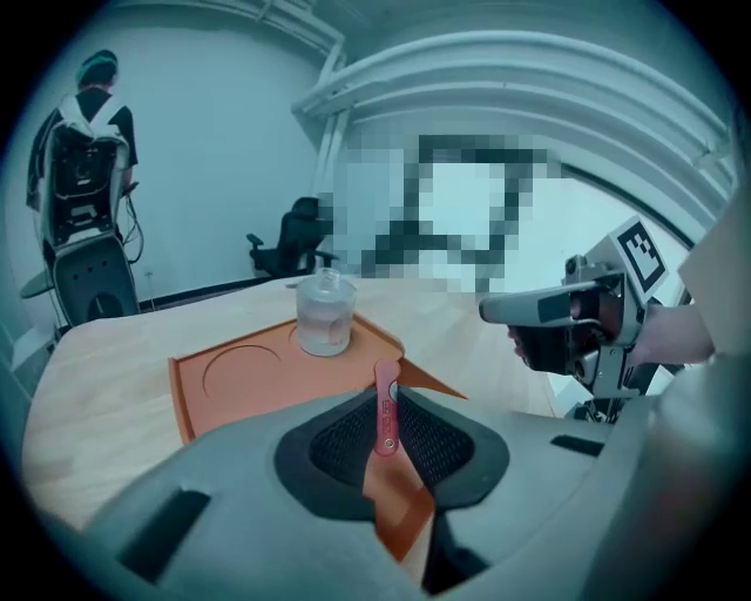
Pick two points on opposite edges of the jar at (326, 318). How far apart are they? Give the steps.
Real size ≈ 10.1 cm
Edge pixels: (326, 267), (326, 356)
Size in pixels = 356 − 267 = 89 px
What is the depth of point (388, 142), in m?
1.231
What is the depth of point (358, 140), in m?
1.395
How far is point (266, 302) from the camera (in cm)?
38.6
